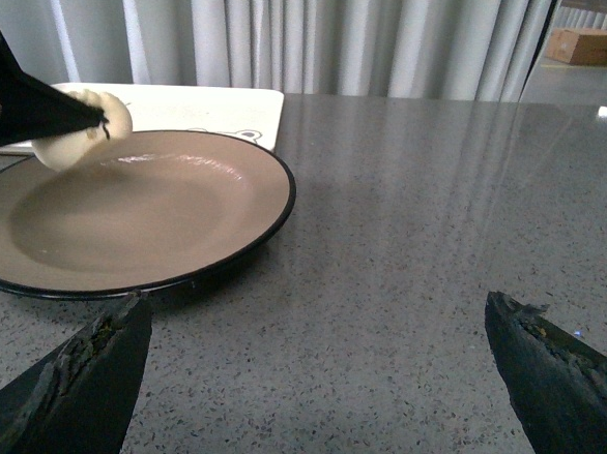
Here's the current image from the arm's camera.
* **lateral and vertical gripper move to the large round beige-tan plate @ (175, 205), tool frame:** 8.7 centimeters to the left and 8.8 centimeters down.
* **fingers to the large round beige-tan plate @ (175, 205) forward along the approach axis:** 20.5 centimeters.
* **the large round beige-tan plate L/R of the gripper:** Left.
